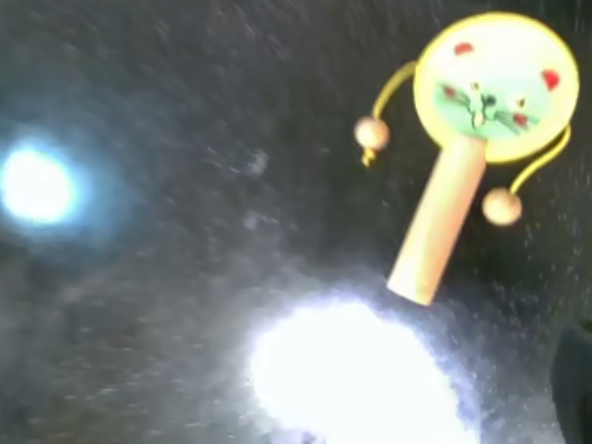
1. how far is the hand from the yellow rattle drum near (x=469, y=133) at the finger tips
The gap from the gripper tips to the yellow rattle drum near (x=469, y=133) is around 11.9 centimeters.
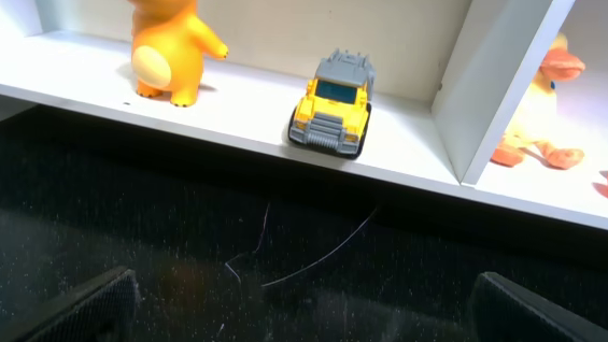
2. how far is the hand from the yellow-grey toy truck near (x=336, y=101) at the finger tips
The gap from the gripper tips to the yellow-grey toy truck near (x=336, y=101) is around 20.6 centimeters.
